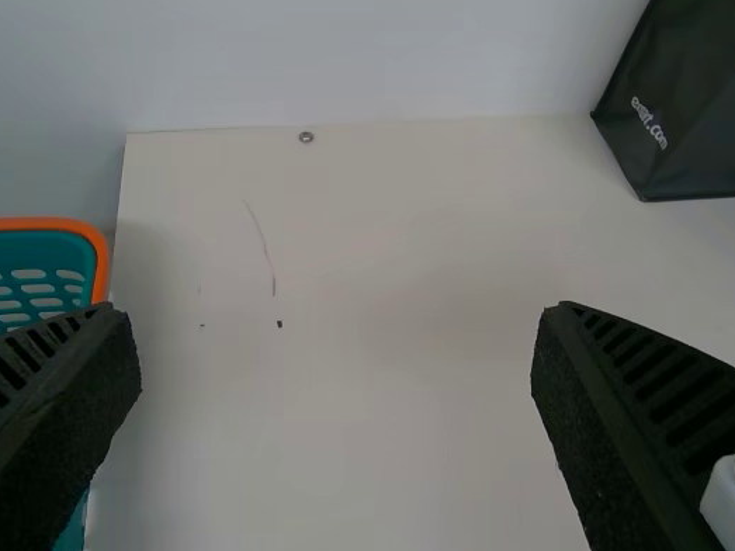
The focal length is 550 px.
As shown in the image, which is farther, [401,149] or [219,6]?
[401,149]

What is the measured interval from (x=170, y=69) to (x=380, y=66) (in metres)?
0.19

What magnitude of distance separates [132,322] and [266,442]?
0.14 m

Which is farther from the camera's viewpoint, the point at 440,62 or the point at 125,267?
the point at 440,62

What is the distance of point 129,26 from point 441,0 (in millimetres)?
258

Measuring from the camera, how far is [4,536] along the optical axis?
2.92 inches

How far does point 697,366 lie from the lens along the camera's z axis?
0.09 meters

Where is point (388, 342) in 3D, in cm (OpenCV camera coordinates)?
(1.6, 5.1, 42.1)

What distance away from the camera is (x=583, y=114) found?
0.59 metres

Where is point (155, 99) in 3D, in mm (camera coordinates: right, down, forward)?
(-192, -160, 495)

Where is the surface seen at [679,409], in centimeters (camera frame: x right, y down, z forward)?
(4.7, 2.0, 8.1)

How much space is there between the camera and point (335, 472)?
1.196ft

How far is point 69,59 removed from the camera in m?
0.45

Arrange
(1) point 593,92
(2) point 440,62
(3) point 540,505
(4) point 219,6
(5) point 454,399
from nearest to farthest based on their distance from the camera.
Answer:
(3) point 540,505 → (5) point 454,399 → (4) point 219,6 → (2) point 440,62 → (1) point 593,92

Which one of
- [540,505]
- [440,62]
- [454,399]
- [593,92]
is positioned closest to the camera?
[540,505]

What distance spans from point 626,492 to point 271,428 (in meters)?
0.33

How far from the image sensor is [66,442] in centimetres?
8.9

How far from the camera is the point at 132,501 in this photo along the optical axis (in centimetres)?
34.6

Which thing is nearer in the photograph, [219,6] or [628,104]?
[219,6]

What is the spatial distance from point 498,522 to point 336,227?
10.33 inches

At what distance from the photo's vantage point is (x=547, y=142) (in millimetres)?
562

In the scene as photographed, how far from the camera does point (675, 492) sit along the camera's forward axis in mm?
69

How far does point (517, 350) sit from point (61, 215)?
1.605 feet
